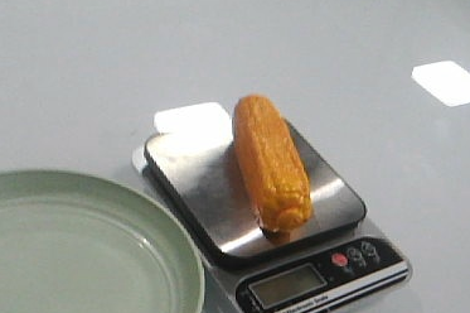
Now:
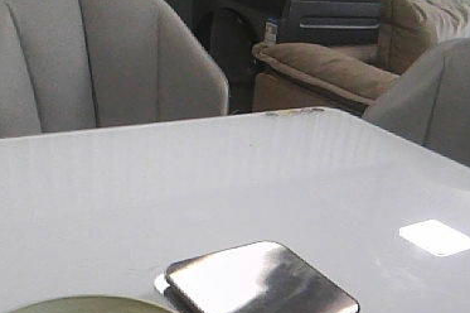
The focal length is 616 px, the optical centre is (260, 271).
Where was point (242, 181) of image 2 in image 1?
[241, 23]
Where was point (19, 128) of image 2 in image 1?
out of view
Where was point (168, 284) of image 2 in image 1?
[146, 161]
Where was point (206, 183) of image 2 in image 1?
[198, 23]
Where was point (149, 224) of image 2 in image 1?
[127, 74]
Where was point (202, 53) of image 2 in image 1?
out of view
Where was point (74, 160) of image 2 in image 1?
out of view
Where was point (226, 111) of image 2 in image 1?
out of view
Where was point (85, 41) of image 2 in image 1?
out of view
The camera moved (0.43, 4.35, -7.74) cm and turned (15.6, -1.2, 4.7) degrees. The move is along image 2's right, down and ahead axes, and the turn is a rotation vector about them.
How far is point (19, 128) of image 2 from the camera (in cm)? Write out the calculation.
Match in image 1: out of view, so can't triangulate
Depth ≈ 109.3 cm
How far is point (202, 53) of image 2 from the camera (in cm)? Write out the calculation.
Match in image 1: out of view, so can't triangulate
Depth ≈ 122.5 cm
